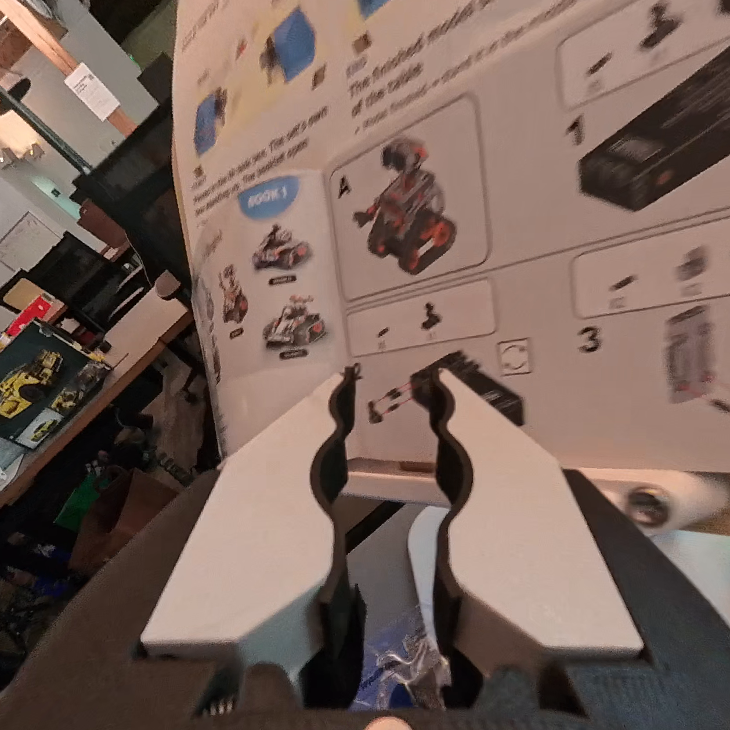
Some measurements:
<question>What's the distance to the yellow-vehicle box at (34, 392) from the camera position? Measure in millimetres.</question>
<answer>1589 mm</answer>
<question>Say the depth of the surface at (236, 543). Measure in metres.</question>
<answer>0.08 m</answer>
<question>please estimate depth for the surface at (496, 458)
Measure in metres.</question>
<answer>0.09 m</answer>
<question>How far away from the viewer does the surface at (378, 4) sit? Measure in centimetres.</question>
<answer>19 cm</answer>
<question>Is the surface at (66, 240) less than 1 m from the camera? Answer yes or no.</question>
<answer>No</answer>
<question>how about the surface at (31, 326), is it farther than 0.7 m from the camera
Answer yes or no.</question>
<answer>Yes</answer>
